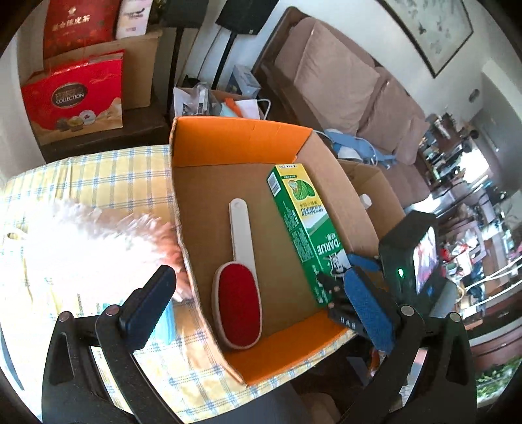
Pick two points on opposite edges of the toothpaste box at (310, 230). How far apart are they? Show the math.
True size ≈ 6.9 cm
Opposite edges: (291, 239), (332, 222)
Size in the image = √((332 - 291)² + (239 - 222)²) = 44 px
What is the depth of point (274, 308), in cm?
24.6
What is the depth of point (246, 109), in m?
0.688
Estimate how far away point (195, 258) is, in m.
0.238
